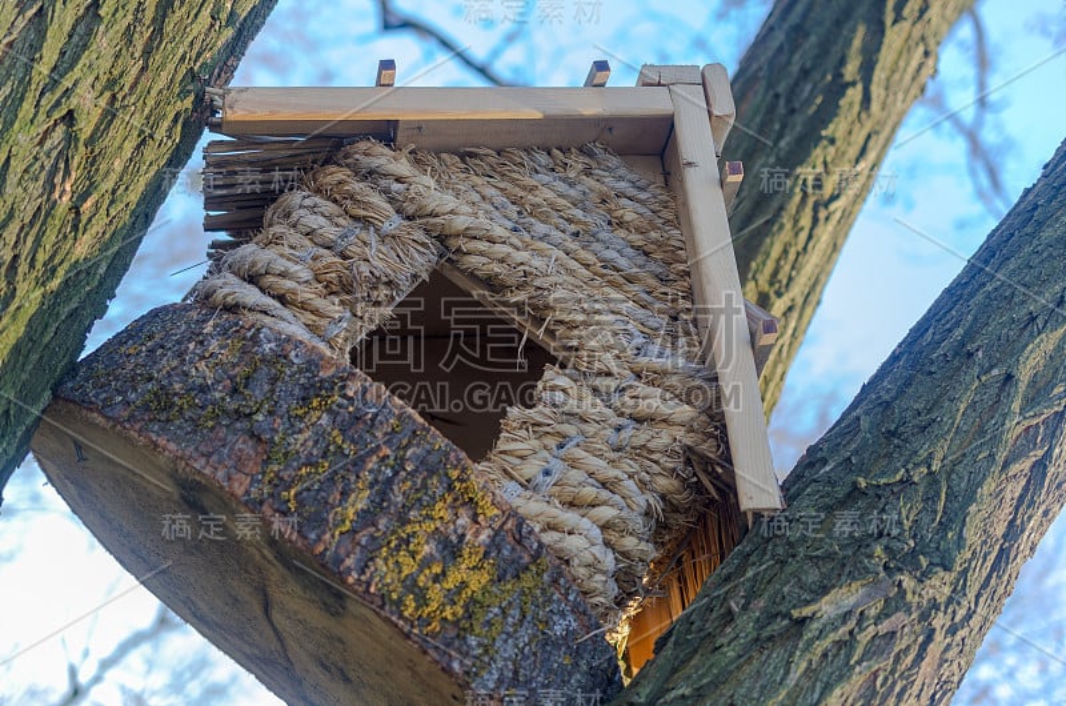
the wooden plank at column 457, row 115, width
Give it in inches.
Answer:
1.3 in
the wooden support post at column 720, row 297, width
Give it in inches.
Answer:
1.0 in
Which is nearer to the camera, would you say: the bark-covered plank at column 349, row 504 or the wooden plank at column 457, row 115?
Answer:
the bark-covered plank
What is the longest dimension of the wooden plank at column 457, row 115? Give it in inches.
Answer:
10.5 in
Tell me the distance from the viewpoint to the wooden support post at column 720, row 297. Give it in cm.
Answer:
99.7 cm
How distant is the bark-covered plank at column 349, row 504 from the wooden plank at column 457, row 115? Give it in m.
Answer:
0.270 m
